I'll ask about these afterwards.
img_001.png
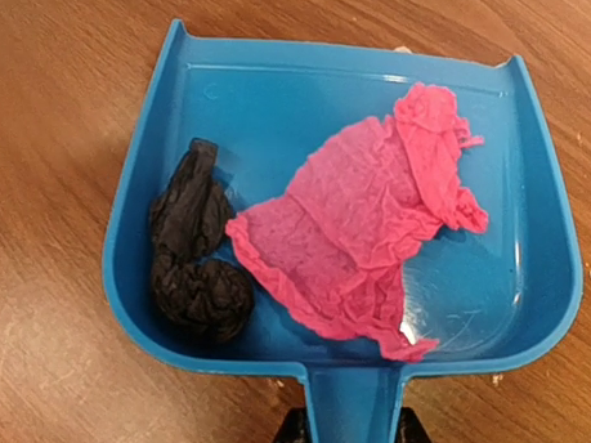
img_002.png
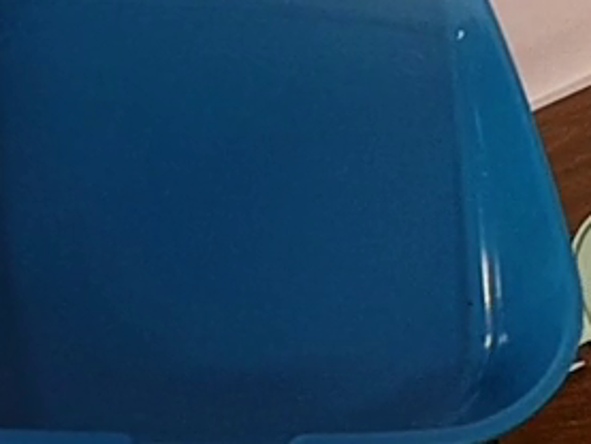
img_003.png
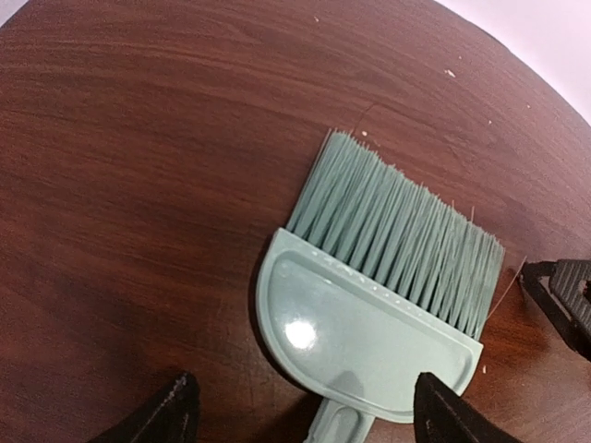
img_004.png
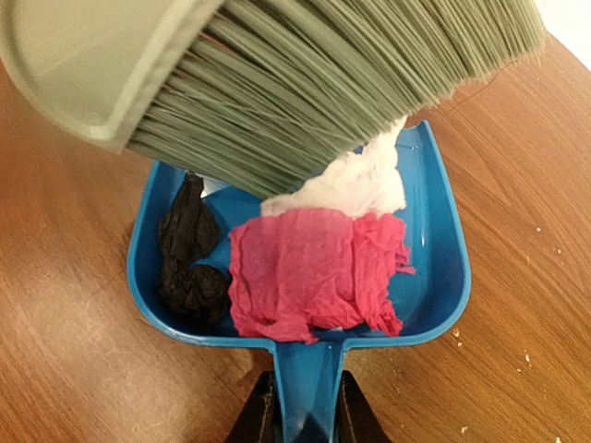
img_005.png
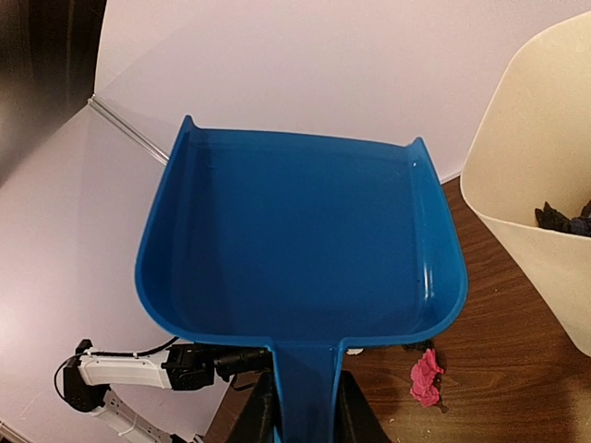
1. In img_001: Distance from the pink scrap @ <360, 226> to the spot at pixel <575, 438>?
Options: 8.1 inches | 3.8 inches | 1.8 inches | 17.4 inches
3.8 inches
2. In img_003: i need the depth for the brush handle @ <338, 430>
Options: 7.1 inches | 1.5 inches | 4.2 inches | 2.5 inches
4.2 inches
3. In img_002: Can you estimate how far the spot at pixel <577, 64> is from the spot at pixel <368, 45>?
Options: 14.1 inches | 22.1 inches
22.1 inches
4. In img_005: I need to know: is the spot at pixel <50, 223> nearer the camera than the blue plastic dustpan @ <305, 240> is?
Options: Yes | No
No
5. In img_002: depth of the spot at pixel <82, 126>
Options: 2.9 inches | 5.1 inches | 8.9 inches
5.1 inches
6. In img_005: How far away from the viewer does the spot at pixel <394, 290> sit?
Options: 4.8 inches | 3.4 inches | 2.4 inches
4.8 inches
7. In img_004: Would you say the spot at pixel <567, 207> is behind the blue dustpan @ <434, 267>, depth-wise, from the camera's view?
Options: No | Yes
Yes
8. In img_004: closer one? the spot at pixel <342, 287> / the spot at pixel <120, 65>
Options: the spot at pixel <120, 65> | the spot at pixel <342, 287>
the spot at pixel <120, 65>
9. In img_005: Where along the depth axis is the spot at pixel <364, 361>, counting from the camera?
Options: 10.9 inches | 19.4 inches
19.4 inches
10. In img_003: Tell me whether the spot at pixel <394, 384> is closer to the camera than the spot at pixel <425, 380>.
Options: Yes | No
No
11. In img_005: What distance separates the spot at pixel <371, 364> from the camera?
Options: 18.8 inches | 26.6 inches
18.8 inches
